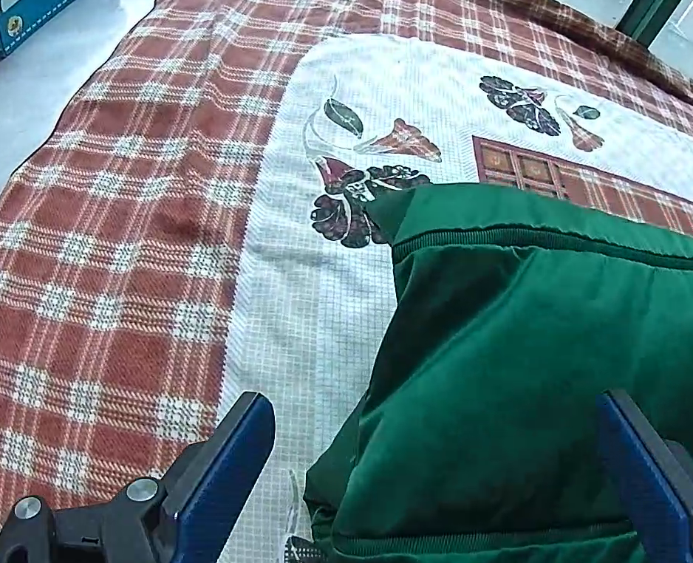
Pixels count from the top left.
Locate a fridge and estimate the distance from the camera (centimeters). I can't answer that: there isn't a fridge in the photo.
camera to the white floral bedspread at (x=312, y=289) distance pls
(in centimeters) The camera is separated from the white floral bedspread at (x=312, y=289) by 25.0 cm.
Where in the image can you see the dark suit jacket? I can't answer that: there isn't a dark suit jacket in the photo.
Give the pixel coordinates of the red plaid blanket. (x=83, y=230)
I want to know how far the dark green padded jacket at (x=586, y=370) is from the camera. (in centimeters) Relative to the camera, the dark green padded jacket at (x=586, y=370) sits at a depth of 14.2 cm.
